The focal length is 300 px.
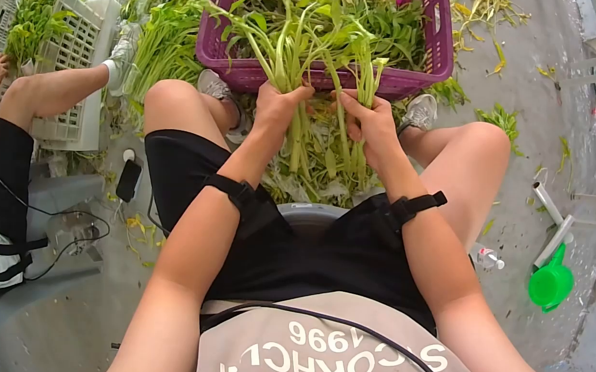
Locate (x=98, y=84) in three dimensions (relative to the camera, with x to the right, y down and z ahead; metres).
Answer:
(-0.707, -0.322, 0.806)

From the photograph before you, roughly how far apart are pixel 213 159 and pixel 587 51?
6.526 ft

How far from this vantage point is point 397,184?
0.420 metres

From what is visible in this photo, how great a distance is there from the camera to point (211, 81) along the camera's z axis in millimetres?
914

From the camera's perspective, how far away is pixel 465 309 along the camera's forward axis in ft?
1.080

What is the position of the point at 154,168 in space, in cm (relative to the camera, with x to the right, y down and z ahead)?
(-23.0, -2.4, 43.0)

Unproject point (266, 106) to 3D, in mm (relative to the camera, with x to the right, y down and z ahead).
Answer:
(-50, -118, 435)

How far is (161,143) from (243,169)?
13.6cm

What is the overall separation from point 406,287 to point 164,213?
1.321ft

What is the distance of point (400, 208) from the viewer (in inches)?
16.40

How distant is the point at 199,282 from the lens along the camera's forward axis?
372 millimetres

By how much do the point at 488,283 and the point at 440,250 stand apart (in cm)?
95.3

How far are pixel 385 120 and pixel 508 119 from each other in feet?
2.985

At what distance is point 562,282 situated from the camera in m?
0.851

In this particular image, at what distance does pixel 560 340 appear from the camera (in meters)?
1.037

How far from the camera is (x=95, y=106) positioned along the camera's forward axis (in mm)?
922

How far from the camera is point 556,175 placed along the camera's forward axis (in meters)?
0.985
